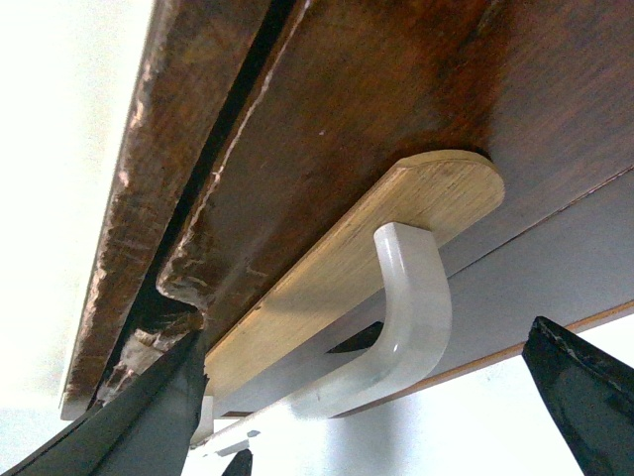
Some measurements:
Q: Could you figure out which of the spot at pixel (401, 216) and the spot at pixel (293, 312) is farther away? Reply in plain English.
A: Ranking the spot at pixel (401, 216) and the spot at pixel (293, 312) by depth, the farther comes out as the spot at pixel (293, 312).
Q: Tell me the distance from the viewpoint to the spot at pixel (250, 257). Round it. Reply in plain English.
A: The spot at pixel (250, 257) has a depth from the camera of 10cm.
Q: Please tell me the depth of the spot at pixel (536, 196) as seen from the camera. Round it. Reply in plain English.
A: Measured from the camera, the spot at pixel (536, 196) is 9cm away.
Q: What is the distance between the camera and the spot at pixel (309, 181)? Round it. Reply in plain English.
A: Judging by eye, the spot at pixel (309, 181) is 8cm from the camera.
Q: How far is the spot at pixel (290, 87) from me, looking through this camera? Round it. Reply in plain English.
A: The spot at pixel (290, 87) is at a depth of 6cm.
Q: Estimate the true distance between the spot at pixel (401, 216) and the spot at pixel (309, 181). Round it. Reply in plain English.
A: The Euclidean distance from the spot at pixel (401, 216) to the spot at pixel (309, 181) measures 2cm.
